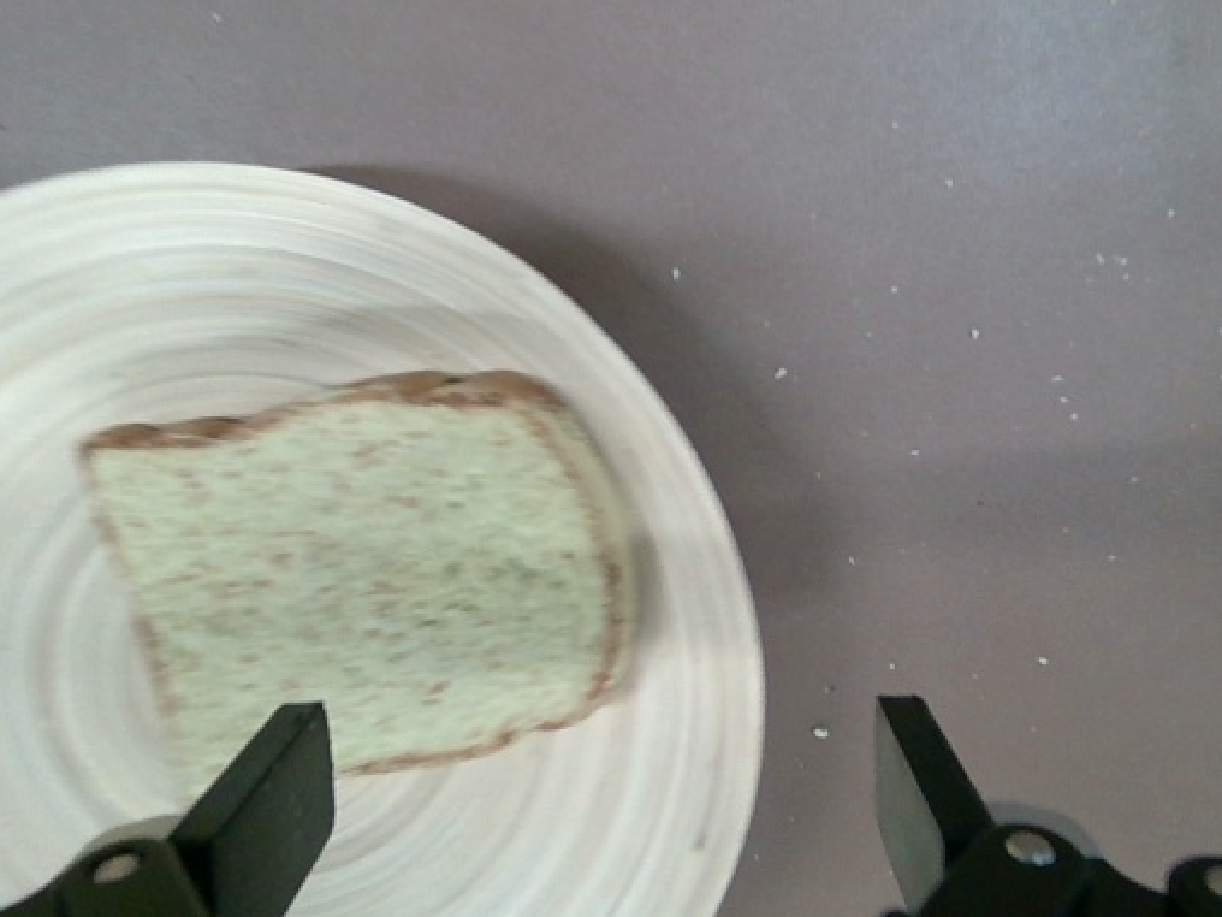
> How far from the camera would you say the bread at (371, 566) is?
It's about 237 mm away.
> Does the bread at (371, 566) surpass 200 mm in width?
no
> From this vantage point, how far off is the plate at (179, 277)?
246 mm or so.
